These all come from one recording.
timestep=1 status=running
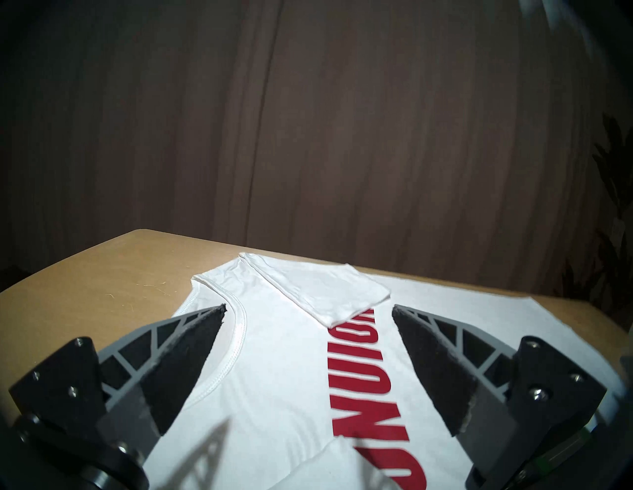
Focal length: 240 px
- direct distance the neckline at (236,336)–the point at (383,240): 63.5 cm
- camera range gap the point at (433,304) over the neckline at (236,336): 14.9 cm
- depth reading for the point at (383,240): 78.4 cm
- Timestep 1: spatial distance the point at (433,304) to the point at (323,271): 19.7 cm
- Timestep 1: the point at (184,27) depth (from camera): 61.9 cm
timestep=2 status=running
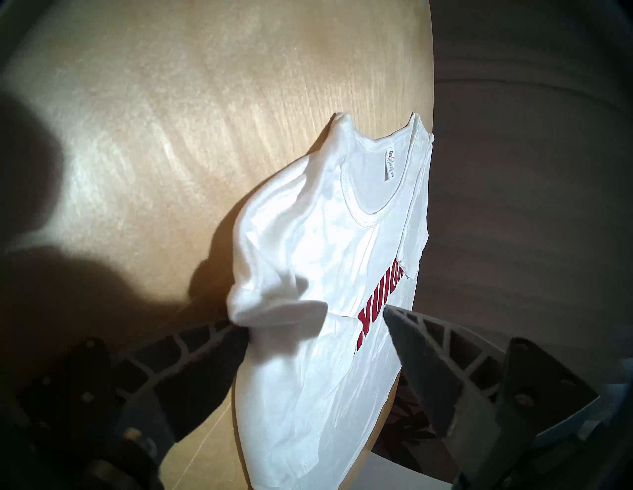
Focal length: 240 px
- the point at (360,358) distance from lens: 29.6 cm
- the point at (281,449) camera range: 15.5 cm
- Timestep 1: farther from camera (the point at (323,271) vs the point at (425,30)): the point at (425,30)
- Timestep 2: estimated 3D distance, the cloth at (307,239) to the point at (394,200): 17.0 cm
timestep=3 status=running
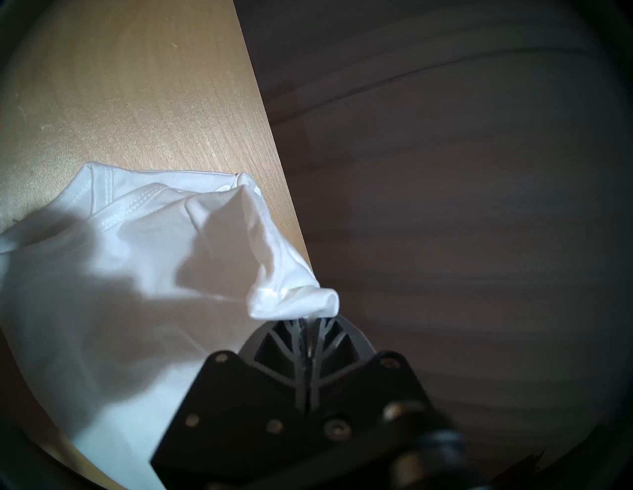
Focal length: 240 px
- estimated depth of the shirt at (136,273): 14.1 cm
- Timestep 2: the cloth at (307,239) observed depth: 14.2 cm
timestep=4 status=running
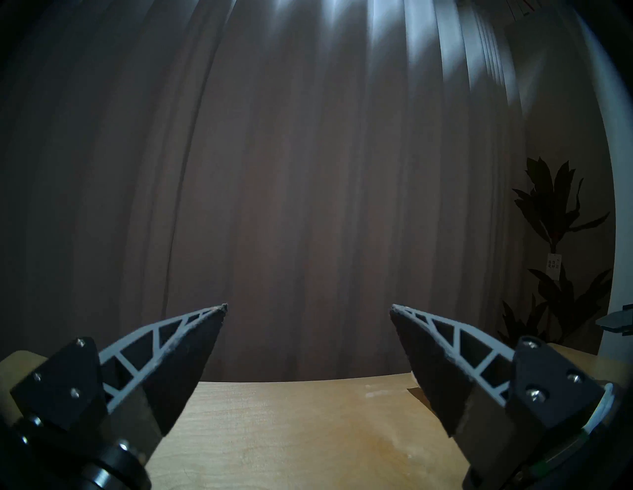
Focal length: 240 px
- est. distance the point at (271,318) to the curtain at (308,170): 53.7 cm
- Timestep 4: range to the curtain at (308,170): 85.0 cm
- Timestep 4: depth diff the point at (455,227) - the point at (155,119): 34.7 cm
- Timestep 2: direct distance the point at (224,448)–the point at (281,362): 6.0 cm
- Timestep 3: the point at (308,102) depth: 73.4 cm
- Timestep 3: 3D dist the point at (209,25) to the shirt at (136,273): 22.5 cm
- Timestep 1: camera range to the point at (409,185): 72.7 cm
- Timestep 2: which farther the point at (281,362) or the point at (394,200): the point at (394,200)
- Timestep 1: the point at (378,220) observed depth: 76.8 cm
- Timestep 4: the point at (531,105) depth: 133.4 cm
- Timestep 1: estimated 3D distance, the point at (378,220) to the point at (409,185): 14.2 cm
